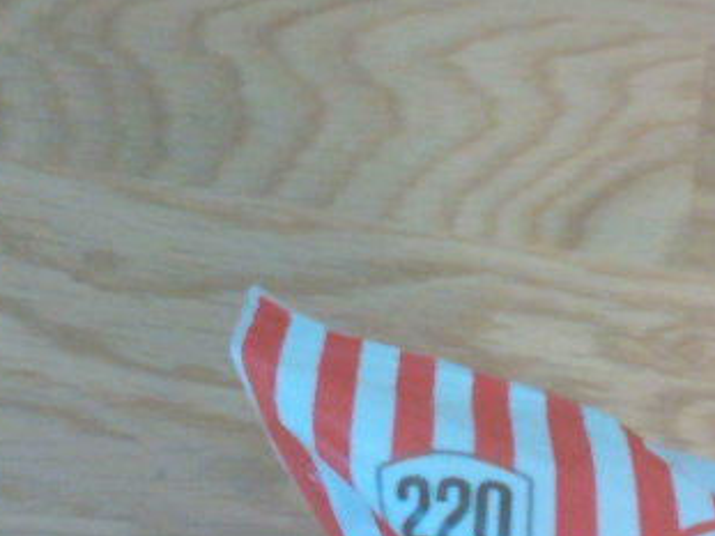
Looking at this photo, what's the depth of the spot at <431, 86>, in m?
It's roughly 0.274m from the lens.
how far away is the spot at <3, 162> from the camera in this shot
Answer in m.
Around 0.259m.
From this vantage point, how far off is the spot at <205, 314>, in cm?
Roughly 25.9cm.
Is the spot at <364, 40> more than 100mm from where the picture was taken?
Yes
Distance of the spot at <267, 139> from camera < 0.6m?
Yes
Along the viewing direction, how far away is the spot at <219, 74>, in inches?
10.6in from the camera.
